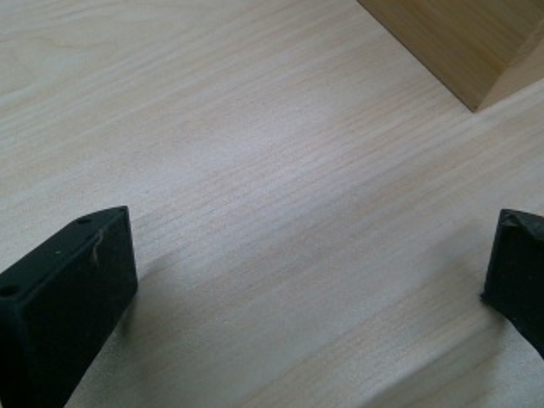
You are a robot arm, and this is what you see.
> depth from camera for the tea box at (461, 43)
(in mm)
120 millimetres
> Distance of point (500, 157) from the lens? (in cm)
11.9 centimetres
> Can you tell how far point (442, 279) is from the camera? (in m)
0.103 metres
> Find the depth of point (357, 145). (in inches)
4.8 inches
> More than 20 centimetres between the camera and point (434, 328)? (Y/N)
N
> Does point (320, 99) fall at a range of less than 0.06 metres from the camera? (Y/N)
N
